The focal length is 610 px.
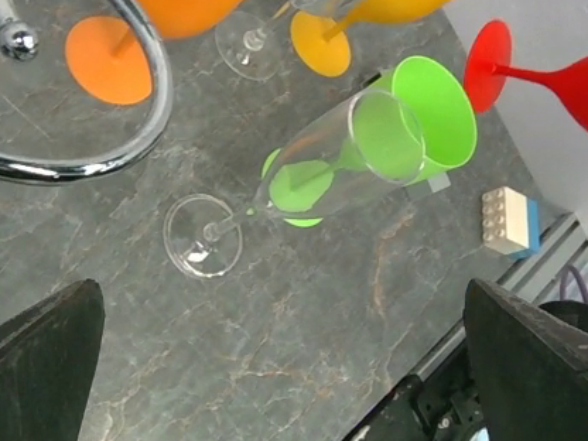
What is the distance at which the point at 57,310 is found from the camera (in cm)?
12.1

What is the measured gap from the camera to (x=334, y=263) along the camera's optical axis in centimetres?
54.6

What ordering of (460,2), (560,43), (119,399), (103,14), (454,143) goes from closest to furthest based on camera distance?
(119,399)
(454,143)
(103,14)
(560,43)
(460,2)

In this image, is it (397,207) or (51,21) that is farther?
(397,207)

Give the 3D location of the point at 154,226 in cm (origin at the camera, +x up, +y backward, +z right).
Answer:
(-0.5, -45.6, -10.4)

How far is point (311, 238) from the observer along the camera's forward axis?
540mm

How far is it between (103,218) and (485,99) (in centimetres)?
30.8

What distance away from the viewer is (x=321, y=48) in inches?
24.00

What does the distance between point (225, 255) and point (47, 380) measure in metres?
0.371

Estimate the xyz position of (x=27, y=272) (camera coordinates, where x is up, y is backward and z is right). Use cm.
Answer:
(-3.4, -39.6, -17.3)

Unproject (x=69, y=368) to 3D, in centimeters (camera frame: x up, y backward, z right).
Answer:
(-3.0, -12.5, -4.6)

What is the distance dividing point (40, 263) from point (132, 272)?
0.063 meters

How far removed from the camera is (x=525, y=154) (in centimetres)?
81.3

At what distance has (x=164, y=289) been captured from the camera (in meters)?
0.447

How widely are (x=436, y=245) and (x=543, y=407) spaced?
53.9 cm

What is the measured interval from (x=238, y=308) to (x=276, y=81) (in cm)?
21.9

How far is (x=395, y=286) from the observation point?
0.583 metres

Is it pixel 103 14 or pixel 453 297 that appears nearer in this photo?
pixel 103 14

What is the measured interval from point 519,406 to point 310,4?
15.83 inches

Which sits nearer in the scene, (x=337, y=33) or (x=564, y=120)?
(x=337, y=33)

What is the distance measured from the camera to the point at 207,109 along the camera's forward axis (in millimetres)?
512

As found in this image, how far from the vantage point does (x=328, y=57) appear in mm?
613

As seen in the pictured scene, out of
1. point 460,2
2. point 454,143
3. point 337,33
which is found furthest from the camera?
point 460,2
